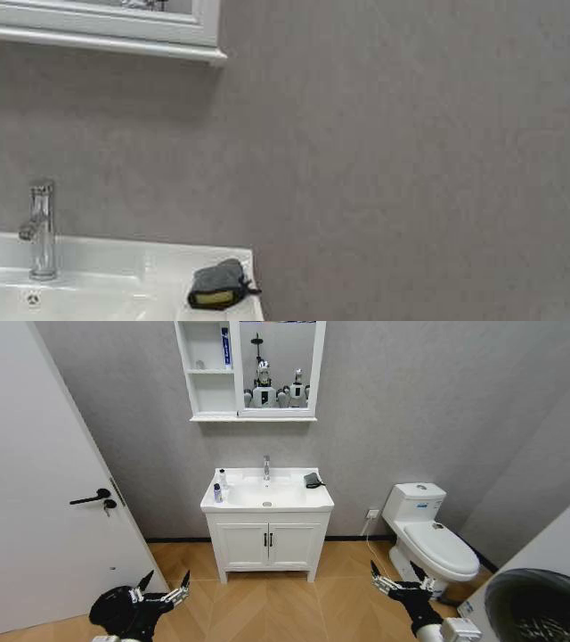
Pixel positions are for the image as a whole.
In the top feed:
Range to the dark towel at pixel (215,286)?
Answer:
~939 mm
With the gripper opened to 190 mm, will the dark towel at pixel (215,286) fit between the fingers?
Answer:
yes
